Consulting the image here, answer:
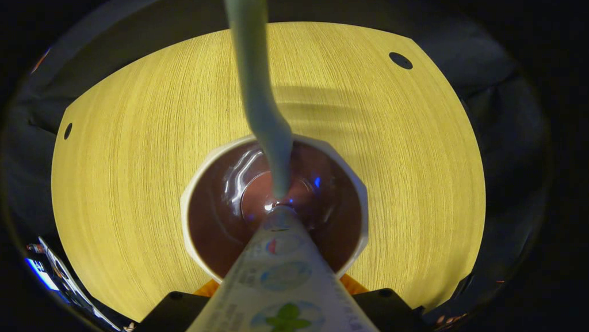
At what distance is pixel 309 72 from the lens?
226 millimetres

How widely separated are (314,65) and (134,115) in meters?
0.279

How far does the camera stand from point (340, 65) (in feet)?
0.773

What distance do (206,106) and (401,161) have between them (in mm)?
263

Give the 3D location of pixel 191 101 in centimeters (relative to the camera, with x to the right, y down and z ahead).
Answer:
(-13.1, -9.8, 19.7)

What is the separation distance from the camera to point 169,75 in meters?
0.199

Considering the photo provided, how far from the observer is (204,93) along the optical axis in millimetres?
200

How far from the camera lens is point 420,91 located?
0.251 meters

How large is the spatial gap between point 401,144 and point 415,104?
0.101 meters

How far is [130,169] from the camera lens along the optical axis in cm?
17.6

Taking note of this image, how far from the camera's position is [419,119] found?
0.778 ft

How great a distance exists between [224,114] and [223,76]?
6.9cm

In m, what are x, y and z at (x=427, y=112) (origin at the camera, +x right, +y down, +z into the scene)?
(0.228, -0.107, 0.243)

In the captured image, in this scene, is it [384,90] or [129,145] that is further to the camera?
[384,90]

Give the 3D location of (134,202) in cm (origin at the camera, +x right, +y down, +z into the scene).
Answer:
(-21.0, 5.1, 17.0)

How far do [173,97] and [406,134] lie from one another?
33.1cm

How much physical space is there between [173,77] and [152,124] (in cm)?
8.9

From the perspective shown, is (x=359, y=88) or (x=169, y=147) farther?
(x=359, y=88)

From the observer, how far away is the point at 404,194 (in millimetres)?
211

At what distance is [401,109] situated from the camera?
234 mm
